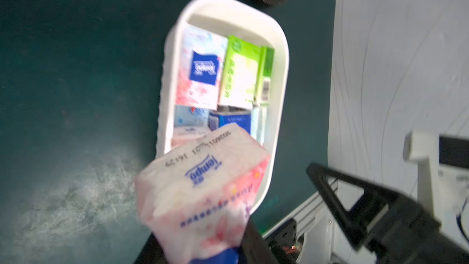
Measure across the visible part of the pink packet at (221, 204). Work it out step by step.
Actual size ≈ 4.0 cm
Edges: (158, 240), (261, 182)
Apparent size = √((261 − 158)² + (240 − 182)²) = 118 px
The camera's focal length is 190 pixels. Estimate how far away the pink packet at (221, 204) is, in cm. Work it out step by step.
Distance = focal length × actual size ÷ apparent size = 190 × 4.0 ÷ 118 = 6.4 cm
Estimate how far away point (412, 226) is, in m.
0.16
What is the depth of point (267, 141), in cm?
26.6
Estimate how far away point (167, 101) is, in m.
0.18
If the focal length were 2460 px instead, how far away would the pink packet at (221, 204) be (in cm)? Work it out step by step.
Distance = focal length × actual size ÷ apparent size = 2460 × 4.0 ÷ 118 = 83.4 cm
